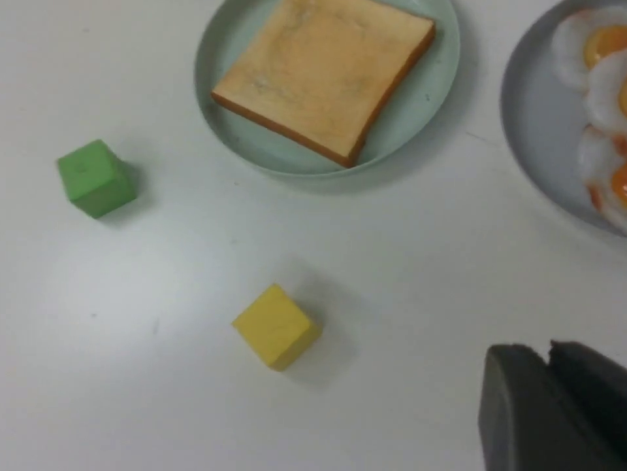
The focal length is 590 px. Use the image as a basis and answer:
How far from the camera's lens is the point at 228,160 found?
422 mm

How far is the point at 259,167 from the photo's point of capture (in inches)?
15.50

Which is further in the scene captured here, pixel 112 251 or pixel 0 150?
pixel 0 150

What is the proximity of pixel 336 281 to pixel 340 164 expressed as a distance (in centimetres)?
8.0

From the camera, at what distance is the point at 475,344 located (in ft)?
1.147

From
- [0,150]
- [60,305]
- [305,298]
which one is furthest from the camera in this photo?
[0,150]

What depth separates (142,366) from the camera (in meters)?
0.380

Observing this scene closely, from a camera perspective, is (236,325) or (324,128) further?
(324,128)

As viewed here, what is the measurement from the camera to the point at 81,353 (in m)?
0.390

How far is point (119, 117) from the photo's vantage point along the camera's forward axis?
1.484 feet

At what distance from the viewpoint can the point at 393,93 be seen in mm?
415

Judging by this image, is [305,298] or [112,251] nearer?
[305,298]

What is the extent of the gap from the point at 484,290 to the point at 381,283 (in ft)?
0.203

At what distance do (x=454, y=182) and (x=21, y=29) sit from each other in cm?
38.6

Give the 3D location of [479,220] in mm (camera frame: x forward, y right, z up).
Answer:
(375, 104, 9)

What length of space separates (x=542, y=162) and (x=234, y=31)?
0.244 meters

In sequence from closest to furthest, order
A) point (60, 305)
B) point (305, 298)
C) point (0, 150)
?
point (305, 298), point (60, 305), point (0, 150)

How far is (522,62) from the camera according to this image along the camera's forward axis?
395 millimetres

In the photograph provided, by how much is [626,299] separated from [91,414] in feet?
1.088

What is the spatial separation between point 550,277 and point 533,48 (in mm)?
154

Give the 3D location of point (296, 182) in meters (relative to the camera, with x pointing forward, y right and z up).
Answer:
(0.407, -0.011, 0.036)

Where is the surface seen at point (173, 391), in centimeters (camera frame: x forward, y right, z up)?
(37.1, -8.8, -9.8)

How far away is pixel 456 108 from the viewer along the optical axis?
1.333 ft
